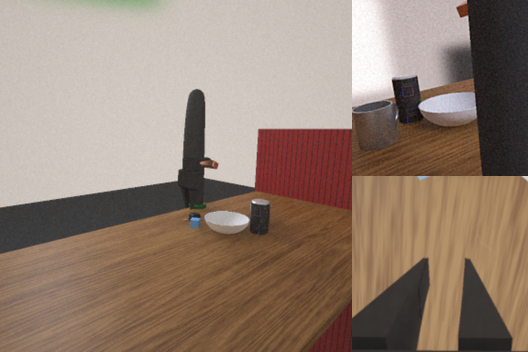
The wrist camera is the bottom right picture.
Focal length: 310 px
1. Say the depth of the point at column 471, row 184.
around 235 millimeters
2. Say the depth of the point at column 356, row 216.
around 261 millimeters
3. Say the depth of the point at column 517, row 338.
around 300 millimeters
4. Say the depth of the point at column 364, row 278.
around 290 millimeters
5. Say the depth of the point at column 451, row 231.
around 256 millimeters
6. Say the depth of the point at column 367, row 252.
around 276 millimeters
